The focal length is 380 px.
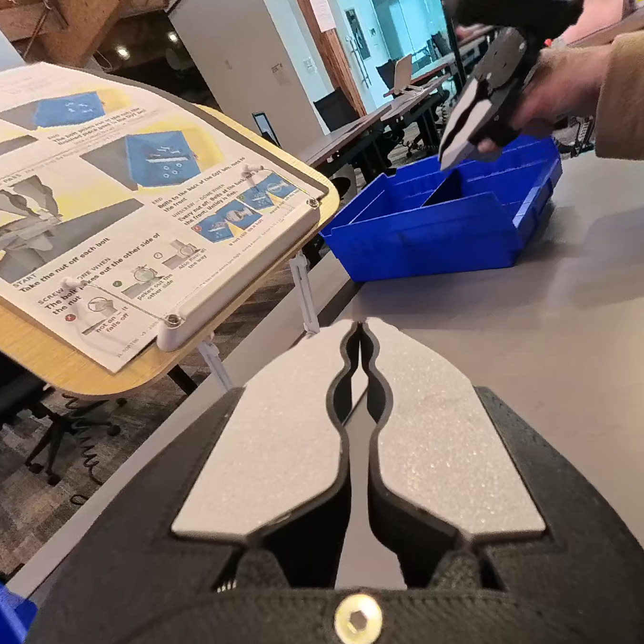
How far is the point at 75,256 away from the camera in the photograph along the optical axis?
0.34 meters

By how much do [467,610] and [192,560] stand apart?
4.1 cm

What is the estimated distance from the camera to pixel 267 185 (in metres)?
0.43

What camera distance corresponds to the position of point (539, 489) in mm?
64

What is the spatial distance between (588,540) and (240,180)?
43.6 cm

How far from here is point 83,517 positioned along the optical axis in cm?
48.1

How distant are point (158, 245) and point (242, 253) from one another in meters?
0.07

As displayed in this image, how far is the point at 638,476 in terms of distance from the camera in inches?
8.20

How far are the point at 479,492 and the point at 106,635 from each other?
59 millimetres

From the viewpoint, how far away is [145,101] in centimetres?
48.0

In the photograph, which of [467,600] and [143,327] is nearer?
[467,600]

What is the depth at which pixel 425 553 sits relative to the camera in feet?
0.21

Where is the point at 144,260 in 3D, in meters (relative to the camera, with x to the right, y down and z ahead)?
(-0.147, -0.050, 0.347)

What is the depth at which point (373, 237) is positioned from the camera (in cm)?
54.5

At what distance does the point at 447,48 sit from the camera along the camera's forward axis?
5160mm

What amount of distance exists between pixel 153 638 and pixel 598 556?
6.4 cm

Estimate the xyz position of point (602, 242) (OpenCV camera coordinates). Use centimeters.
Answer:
(31.4, -8.9, 40.6)

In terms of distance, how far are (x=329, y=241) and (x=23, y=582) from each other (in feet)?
1.83

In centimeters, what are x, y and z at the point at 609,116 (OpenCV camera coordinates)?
(29.2, -20.7, 37.8)
